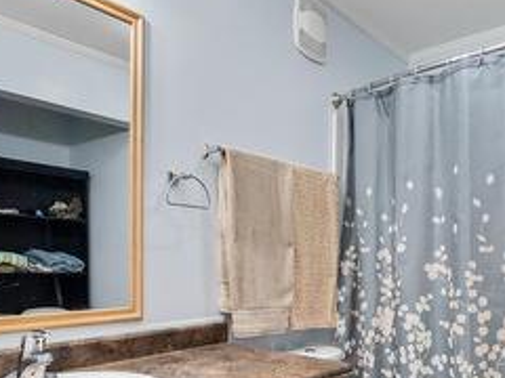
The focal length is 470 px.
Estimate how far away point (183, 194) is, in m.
1.593
